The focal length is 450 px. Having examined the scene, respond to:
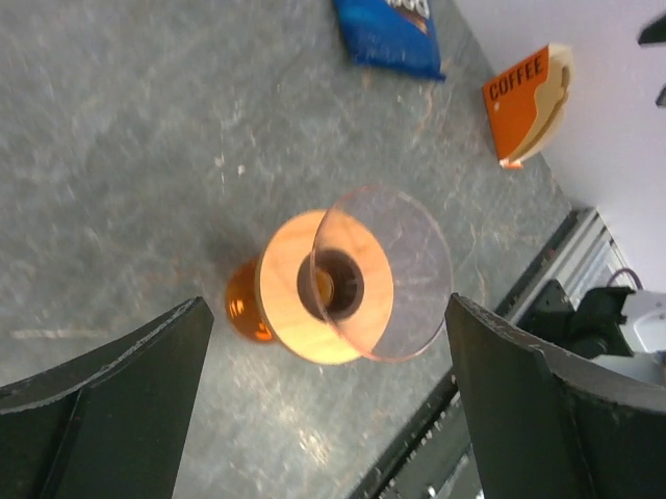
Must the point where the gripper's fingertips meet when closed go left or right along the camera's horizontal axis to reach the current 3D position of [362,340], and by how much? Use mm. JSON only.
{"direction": "right", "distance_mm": 25}

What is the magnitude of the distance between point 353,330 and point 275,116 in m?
0.285

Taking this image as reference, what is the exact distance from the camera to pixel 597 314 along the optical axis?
0.563 metres

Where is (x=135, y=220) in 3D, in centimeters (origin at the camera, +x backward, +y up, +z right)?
(-42.1, 2.7, -18.5)

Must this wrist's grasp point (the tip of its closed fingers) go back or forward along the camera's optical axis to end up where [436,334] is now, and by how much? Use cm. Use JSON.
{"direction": "forward", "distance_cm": 15.5}

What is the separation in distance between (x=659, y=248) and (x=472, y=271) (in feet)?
1.367

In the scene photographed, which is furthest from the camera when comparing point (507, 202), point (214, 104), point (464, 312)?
point (507, 202)

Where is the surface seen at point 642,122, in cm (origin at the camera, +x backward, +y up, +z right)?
(-70.0, 20.0, 48.6)

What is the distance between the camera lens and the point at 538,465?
3.35 inches

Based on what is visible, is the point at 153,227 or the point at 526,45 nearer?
the point at 153,227

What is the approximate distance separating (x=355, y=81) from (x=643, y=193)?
54.3 cm

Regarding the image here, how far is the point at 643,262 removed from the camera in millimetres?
829

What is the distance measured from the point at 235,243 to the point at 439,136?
1.163ft

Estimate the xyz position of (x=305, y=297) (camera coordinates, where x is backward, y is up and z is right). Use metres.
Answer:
(-0.339, -0.037, -0.021)

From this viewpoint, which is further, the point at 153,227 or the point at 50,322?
the point at 153,227

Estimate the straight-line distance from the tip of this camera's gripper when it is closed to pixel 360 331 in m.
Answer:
0.212

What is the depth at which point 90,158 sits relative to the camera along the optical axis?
16.14 inches

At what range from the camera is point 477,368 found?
0.120 m

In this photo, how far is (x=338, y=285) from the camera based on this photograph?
1.223ft

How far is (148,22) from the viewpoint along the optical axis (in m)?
0.461

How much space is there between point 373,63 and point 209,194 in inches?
10.71

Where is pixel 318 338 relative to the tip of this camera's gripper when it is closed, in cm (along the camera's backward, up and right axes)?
(-18.9, -4.8, -0.9)

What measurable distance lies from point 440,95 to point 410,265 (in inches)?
16.11

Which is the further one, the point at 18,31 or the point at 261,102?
the point at 261,102

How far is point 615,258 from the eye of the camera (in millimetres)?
835

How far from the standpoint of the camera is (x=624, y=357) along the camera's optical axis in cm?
55.3

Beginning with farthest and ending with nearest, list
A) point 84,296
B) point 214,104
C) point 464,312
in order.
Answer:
1. point 214,104
2. point 84,296
3. point 464,312
